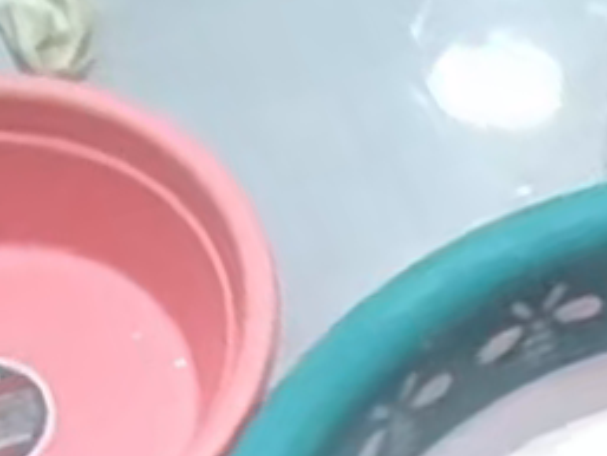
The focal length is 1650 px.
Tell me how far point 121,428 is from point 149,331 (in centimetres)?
5.8

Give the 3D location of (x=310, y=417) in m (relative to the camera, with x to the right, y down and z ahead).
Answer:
(0.002, 0.054, 0.470)

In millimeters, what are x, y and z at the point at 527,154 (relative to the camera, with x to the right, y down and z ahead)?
(139, -45, 1026)

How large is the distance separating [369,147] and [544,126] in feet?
0.368

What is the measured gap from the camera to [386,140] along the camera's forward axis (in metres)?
1.039

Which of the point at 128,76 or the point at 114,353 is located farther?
the point at 128,76

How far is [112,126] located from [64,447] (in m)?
0.175

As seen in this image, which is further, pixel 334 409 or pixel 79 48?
pixel 79 48

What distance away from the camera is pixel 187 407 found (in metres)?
0.914

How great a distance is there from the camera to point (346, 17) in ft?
3.676

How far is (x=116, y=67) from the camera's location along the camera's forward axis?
3.508ft

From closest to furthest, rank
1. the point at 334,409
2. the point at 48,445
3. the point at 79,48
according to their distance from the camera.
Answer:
the point at 334,409
the point at 48,445
the point at 79,48

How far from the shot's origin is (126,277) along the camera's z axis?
0.937 meters

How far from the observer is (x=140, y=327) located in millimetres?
929

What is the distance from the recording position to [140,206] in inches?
36.93

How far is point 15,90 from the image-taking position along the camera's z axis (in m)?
0.911

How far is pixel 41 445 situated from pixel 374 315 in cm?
44.5

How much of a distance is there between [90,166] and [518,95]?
295 mm

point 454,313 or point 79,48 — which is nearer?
point 454,313

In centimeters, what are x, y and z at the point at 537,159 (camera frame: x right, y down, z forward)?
(14.5, -4.3, 102.6)

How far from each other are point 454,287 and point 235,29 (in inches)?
24.49

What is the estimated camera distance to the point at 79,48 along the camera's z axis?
106.0 cm

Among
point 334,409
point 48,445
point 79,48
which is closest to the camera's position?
point 334,409
